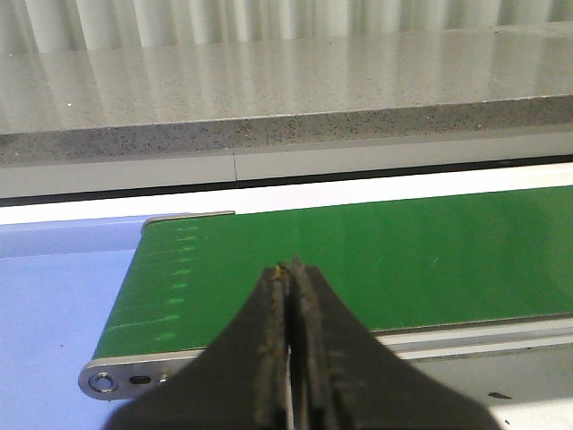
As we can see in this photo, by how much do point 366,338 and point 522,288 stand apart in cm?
23.6

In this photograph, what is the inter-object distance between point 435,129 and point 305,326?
510 mm

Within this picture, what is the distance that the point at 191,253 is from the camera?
331 millimetres

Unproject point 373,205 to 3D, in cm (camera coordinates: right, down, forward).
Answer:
(7.4, 0.9, 37.6)

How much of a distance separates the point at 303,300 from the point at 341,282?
0.654ft

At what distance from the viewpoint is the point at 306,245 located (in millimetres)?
329

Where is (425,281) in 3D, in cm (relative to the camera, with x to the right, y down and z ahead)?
(9.0, 5.6, 28.6)

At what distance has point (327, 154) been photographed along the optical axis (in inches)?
22.19

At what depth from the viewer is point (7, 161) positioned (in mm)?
531

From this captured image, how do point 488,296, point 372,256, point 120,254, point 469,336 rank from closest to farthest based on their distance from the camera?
1. point 469,336
2. point 488,296
3. point 372,256
4. point 120,254

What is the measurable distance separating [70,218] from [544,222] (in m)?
0.49

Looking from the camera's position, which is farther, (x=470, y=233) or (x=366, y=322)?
(x=470, y=233)

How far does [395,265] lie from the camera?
302mm

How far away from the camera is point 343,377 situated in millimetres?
67

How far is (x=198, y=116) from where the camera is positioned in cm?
53.5

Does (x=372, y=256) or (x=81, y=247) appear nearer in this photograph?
(x=372, y=256)

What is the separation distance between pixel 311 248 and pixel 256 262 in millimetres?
42

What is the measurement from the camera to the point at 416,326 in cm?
25.2

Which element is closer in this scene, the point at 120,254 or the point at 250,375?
the point at 250,375

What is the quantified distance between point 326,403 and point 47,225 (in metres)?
0.46

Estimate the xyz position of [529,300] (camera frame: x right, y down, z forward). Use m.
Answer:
(0.145, 0.063, 0.265)

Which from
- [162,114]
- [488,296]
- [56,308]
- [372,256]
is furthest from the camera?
[162,114]

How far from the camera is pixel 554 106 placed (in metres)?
0.55
